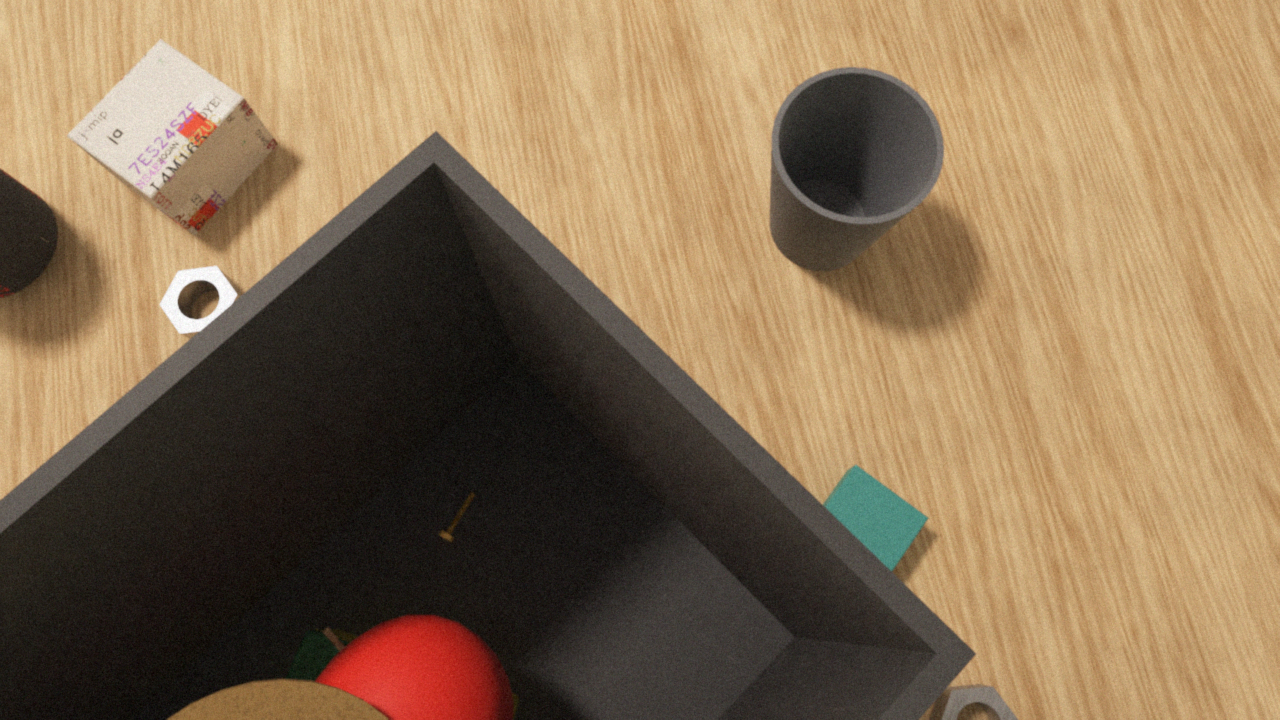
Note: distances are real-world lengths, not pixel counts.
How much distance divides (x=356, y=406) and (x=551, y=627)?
0.15 m

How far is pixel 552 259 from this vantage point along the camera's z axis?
266 millimetres

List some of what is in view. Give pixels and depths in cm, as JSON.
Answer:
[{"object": "nut", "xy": [191, 291], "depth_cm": 48.4}, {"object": "bolt", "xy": [456, 519], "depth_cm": 45.7}]

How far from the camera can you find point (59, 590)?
0.29 metres

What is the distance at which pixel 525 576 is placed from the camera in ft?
1.50

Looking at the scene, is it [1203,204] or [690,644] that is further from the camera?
[1203,204]

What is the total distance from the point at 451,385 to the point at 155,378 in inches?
7.10

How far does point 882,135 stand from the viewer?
0.46 meters

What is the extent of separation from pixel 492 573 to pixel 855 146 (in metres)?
0.27

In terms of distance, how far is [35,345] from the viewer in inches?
19.11

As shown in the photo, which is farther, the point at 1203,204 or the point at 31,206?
the point at 1203,204

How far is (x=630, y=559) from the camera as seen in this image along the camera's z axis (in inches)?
18.04

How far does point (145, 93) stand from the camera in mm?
468

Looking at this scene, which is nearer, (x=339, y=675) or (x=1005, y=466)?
(x=339, y=675)

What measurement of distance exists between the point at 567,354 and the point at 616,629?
164 mm

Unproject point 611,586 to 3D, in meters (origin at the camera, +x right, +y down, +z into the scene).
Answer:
(-0.013, 0.106, 0.455)

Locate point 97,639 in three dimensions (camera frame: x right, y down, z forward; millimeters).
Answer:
(-191, 98, 342)

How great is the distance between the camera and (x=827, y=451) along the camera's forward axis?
47.5 centimetres
